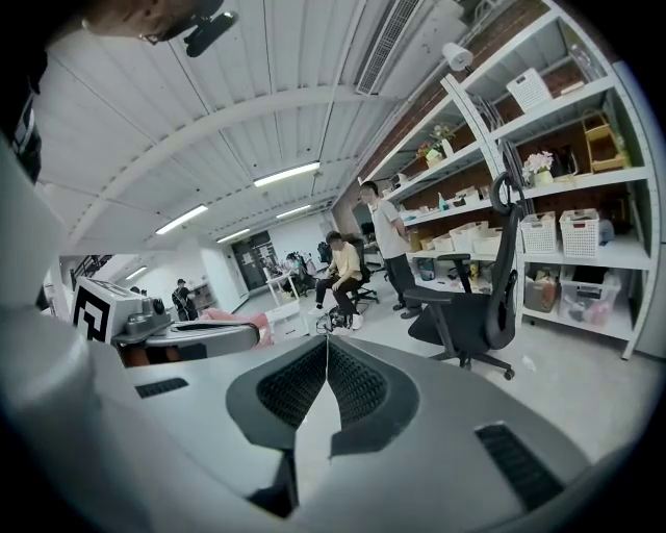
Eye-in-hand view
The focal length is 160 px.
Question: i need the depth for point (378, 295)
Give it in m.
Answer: around 2.6 metres

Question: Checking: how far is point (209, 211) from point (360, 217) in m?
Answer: around 3.8 metres

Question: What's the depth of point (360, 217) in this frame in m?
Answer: around 3.7 metres

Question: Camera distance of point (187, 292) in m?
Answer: around 3.2 metres

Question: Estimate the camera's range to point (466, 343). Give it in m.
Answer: around 0.6 metres

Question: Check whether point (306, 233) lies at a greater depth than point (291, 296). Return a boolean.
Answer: true

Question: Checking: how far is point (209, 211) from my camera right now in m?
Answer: around 3.3 metres

